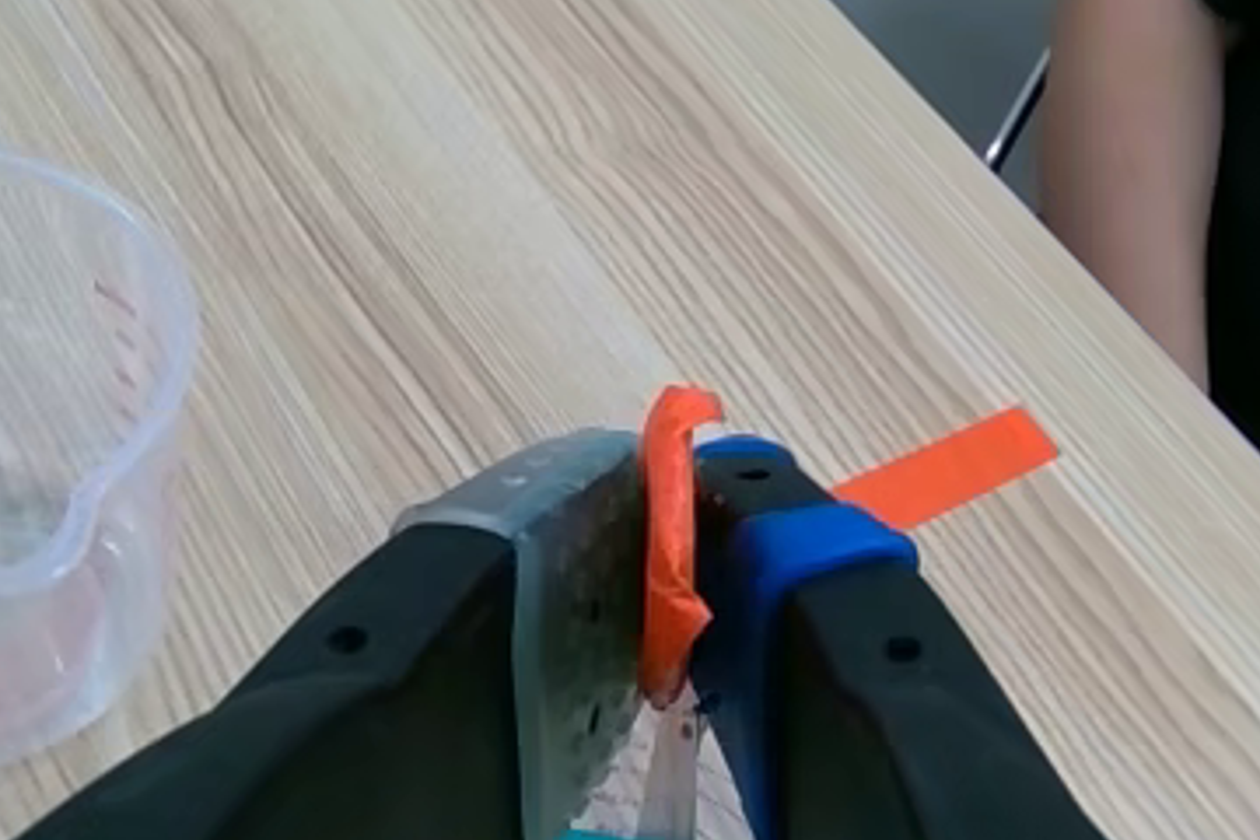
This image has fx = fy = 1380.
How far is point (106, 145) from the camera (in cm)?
36.4
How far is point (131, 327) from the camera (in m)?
0.256
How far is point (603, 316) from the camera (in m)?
0.380
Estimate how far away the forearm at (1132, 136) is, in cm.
61.5
